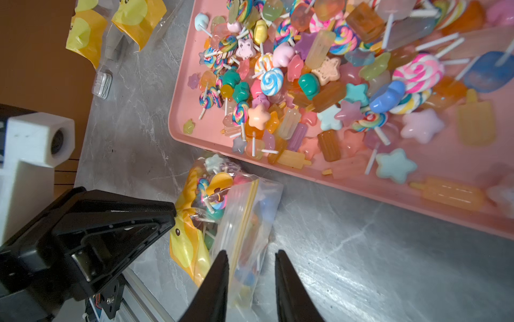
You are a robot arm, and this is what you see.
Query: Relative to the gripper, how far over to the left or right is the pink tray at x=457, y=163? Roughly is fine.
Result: 14 centimetres right.
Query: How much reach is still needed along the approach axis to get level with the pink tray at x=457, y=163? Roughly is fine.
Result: 5 centimetres.
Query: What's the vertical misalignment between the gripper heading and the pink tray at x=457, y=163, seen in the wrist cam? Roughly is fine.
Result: 3 centimetres up.
